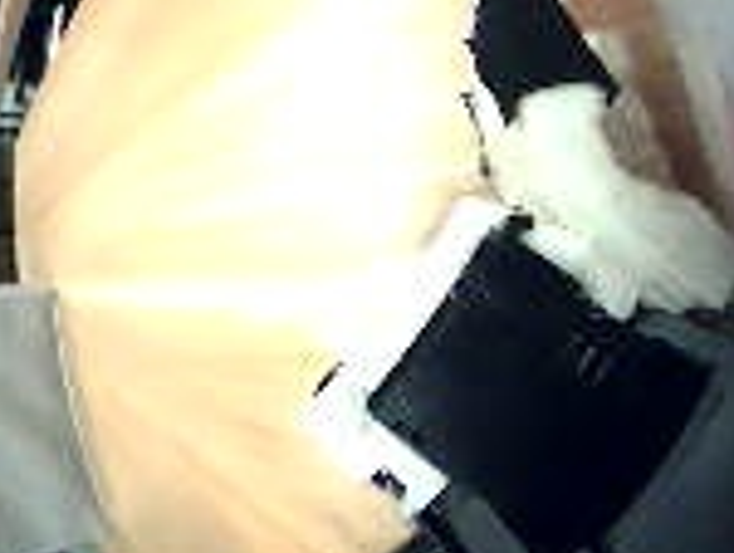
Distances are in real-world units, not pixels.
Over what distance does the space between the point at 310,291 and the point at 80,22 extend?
34.1 cm

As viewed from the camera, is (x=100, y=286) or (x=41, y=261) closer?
(x=100, y=286)

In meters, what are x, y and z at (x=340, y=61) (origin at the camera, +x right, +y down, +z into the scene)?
(-0.006, -0.060, 0.092)

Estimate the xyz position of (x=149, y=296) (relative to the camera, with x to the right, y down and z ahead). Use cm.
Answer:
(-11.5, 1.5, 18.0)

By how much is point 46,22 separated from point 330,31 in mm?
2973

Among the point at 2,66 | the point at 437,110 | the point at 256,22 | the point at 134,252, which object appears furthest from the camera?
the point at 2,66

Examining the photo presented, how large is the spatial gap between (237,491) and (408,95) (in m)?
0.181

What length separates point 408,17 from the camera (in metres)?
0.079

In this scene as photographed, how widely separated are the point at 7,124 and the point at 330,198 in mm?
3114

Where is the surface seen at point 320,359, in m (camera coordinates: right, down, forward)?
(-0.014, 0.026, 0.117)

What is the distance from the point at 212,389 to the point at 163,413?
0.068 meters

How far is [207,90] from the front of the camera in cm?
12.5

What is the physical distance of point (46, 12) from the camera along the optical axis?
4.500 feet

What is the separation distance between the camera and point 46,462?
30.0 centimetres

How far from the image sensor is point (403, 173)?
90mm

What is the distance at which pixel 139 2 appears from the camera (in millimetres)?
149

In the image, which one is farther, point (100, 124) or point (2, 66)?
point (2, 66)

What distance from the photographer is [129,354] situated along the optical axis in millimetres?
210

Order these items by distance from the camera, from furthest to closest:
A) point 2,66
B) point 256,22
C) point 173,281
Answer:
point 2,66 → point 173,281 → point 256,22

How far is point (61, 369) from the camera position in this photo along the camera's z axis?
1.065ft

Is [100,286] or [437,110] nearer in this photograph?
[437,110]

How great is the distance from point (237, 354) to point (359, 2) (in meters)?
0.131

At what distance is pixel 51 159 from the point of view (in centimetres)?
29.3
